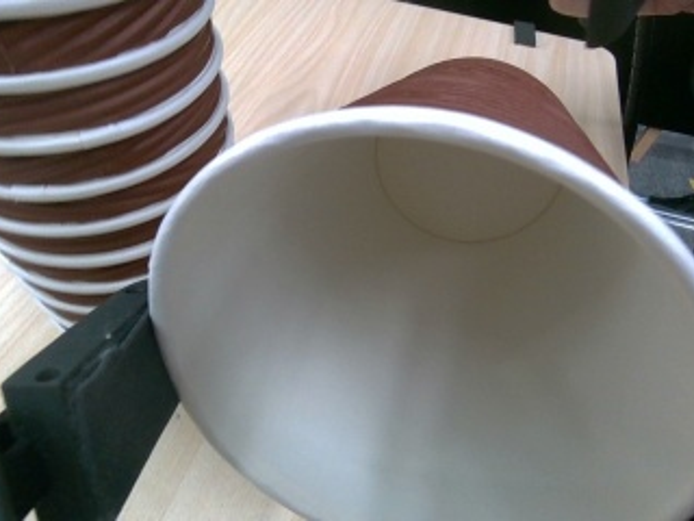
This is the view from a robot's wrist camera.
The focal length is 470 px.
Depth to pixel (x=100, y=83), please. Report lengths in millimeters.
108 mm.

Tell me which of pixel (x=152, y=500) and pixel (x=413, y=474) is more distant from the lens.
Pixel (x=152, y=500).

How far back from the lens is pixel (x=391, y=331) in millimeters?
121 mm.

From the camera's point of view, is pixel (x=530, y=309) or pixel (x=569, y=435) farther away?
Pixel (x=530, y=309).

